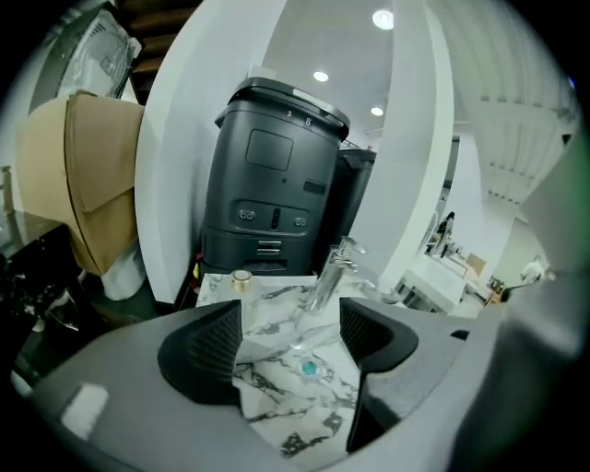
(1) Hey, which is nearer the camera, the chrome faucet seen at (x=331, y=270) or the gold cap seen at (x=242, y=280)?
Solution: gold cap
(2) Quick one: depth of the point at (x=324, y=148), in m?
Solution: 0.528
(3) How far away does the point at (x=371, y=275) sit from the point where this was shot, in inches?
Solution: 19.6
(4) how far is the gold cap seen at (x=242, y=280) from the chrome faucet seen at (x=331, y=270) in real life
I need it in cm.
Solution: 14.6
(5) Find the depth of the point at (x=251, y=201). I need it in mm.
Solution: 504
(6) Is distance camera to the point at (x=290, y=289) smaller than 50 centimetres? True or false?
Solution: True.
